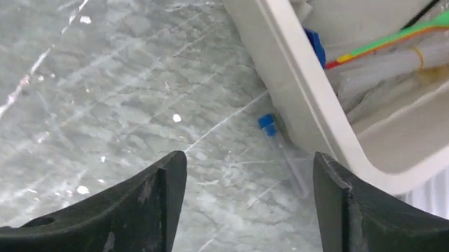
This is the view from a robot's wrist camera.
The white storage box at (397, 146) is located 13 cm from the end effector's fingertips.
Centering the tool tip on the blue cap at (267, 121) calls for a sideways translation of 1 cm right.
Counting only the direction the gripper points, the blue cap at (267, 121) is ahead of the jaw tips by 12 cm.
